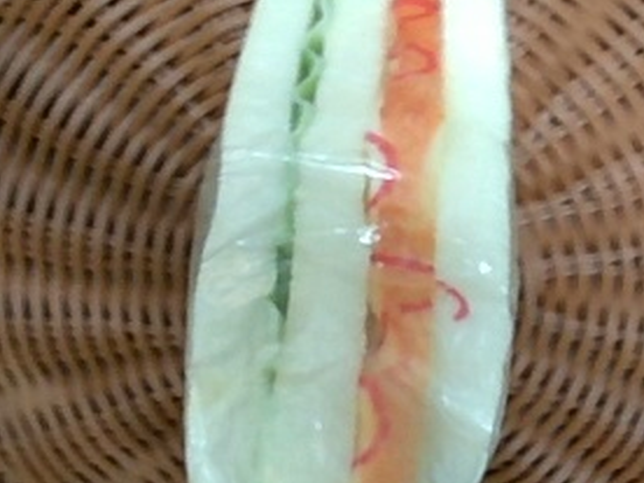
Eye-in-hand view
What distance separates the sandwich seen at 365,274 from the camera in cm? 13.9
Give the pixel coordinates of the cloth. no cloth visible
